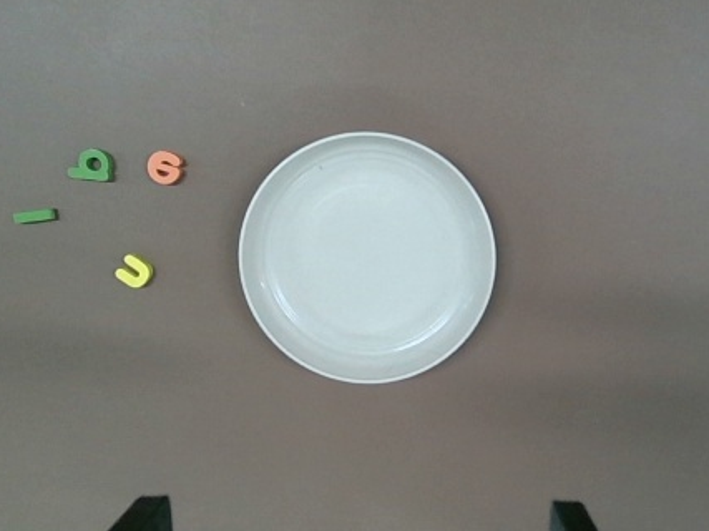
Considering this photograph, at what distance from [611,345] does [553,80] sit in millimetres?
221

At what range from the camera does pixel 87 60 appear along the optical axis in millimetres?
513

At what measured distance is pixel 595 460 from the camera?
540 millimetres

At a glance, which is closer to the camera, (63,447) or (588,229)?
(588,229)

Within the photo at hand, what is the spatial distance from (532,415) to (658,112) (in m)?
0.268

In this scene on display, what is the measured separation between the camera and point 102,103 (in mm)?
519

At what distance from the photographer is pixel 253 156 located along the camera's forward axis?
516 millimetres

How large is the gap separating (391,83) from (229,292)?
8.38 inches

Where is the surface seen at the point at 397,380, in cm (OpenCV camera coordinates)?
(3.6, 9.6, 53.2)

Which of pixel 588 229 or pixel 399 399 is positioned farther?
pixel 399 399

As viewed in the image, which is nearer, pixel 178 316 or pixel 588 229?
pixel 588 229

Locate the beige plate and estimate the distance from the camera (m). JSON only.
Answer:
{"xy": [367, 258], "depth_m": 0.522}

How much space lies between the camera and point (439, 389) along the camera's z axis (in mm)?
540

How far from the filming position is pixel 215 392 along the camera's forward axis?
1.836ft

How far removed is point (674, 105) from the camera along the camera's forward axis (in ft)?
1.567

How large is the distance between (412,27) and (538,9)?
9.5 cm

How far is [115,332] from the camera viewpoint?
0.557 metres

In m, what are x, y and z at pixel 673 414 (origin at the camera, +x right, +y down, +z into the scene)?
(0.273, 0.128, 0.526)
